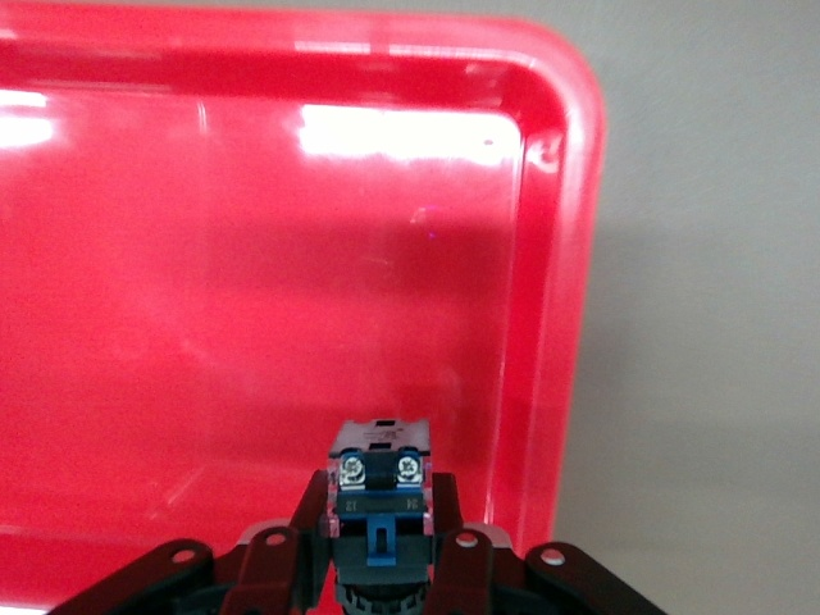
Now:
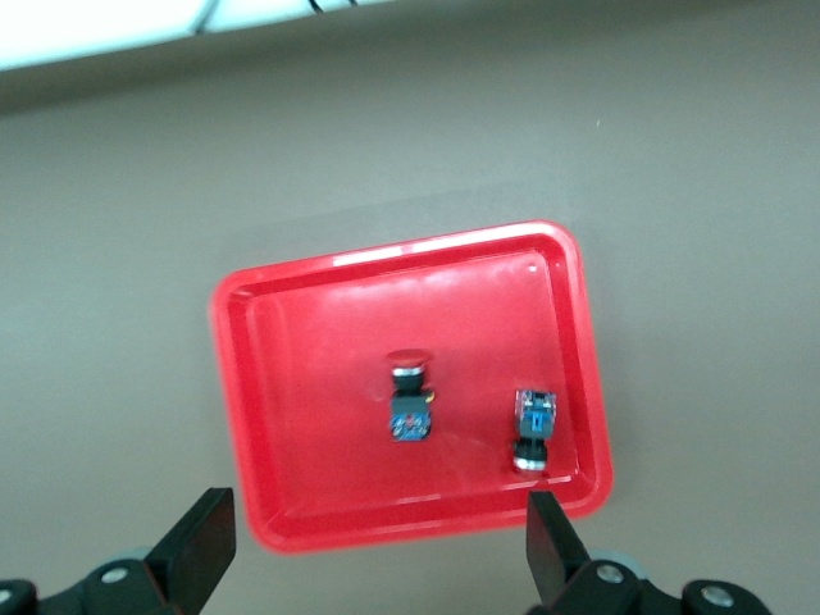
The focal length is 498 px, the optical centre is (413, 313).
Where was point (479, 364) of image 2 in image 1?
[335, 328]
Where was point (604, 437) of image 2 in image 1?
[547, 529]
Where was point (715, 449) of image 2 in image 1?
[748, 574]
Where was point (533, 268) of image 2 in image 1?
[492, 149]
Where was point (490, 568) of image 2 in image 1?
out of view
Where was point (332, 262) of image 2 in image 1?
out of view
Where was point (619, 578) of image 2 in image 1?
on the gripper
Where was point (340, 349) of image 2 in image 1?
[48, 234]
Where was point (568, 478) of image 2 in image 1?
hidden
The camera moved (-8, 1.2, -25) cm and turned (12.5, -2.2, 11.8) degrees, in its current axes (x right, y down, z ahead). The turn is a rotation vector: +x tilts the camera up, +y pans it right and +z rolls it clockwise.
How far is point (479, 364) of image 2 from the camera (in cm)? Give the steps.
In image 1: (335, 328)
Lens distortion: small
Corrected for the turn = (335, 328) rotated by (-12.5, 2.2, -11.8) degrees = (368, 452)
Shift in x = 368 - 479 = -111 px
Pixels from centre = 368 - 413 = -45 px
Depth = (focal length * move right - pixels from centre * move ahead) / shift = (498 * (-8) - (-45) * (-25)) / (-111) = (-3984 - 1125) / (-111) = -5109 / (-111) = 46.0 cm
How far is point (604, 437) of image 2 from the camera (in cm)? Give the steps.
In image 1: (547, 529)
Lens distortion: small
Corrected for the turn = (547, 529) rotated by (-12.5, 2.2, -11.8) degrees = (646, 637)
Shift in y = 637 - 437 = 200 px
Pixels from centre = 637 - 313 = 324 px
Depth = (focal length * move down - pixels from centre * move ahead) / shift = (498 * 1.2 - 324 * (-25)) / 200 = (597.6 - (-8100)) / 200 = 8697.6 / 200 = 43.5 cm
